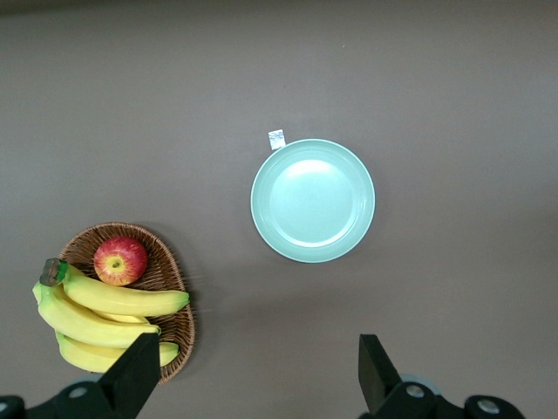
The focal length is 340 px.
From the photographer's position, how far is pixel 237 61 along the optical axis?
0.545 m

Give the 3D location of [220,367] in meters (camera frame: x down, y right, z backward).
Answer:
(0.264, -0.105, -0.574)

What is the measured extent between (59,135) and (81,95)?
75 millimetres

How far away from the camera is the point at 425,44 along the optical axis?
544 mm

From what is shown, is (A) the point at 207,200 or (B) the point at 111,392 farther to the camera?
(A) the point at 207,200

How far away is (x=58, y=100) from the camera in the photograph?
54.8 centimetres

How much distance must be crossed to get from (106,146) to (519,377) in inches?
31.40

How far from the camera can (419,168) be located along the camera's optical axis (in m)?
0.558

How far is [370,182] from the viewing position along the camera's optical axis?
53.6cm

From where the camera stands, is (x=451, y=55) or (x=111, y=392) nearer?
(x=111, y=392)

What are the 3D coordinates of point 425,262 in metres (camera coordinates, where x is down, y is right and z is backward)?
(0.082, 0.241, -0.565)

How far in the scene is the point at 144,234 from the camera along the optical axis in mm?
528

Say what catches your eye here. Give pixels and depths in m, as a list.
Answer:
- pale mint-green plate (313, 200): 0.554 m
- tiny white tag (275, 138): 0.553 m
- red apple (119, 259): 0.495 m
- brown wicker basket (179, 287): 0.537 m

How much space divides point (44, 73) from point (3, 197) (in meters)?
0.216

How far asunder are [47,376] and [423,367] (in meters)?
0.644

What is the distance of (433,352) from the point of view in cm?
57.2

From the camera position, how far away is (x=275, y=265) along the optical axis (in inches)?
22.24
